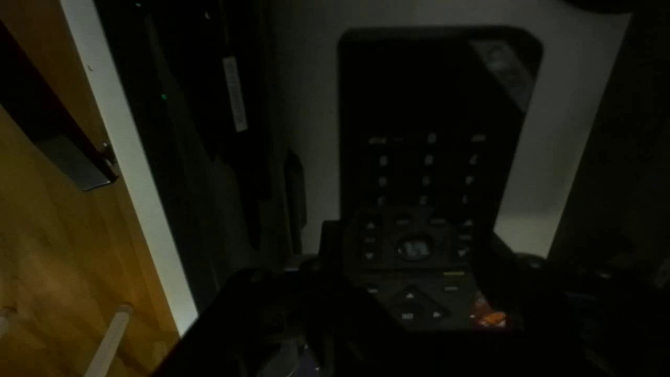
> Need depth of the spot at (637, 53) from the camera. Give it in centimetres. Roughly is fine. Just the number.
20
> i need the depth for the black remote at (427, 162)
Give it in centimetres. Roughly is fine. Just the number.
13
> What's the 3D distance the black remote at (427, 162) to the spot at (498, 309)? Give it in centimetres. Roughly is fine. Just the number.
6
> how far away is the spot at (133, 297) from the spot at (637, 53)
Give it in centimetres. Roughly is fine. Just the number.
134
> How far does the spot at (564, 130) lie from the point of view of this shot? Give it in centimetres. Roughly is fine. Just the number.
24
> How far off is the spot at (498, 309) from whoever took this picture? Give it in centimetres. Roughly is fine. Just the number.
14
